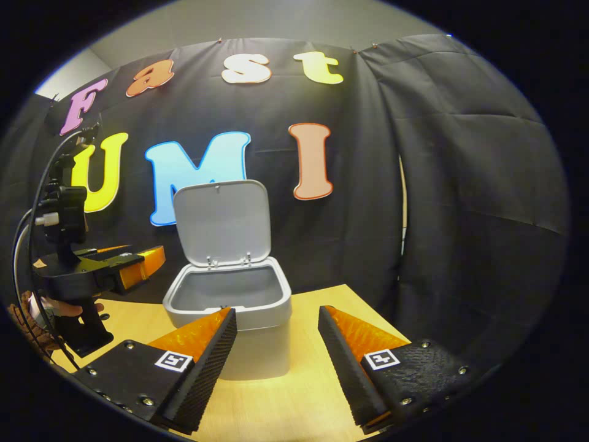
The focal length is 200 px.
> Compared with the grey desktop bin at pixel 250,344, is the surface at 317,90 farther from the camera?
yes
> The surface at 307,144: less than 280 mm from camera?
no
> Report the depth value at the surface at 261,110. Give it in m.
0.56 m
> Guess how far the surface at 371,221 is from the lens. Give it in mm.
715 mm
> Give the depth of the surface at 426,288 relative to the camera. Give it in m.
0.56 m
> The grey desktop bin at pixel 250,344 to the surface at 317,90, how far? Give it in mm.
896 mm
